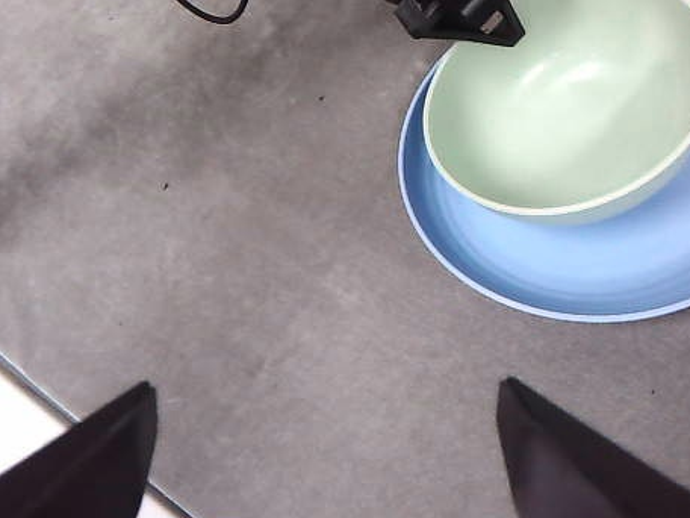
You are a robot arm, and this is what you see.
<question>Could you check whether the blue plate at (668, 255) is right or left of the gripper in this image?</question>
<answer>right</answer>
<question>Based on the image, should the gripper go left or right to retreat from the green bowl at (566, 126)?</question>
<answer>left</answer>
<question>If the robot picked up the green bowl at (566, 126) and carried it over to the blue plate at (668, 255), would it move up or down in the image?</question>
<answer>down</answer>
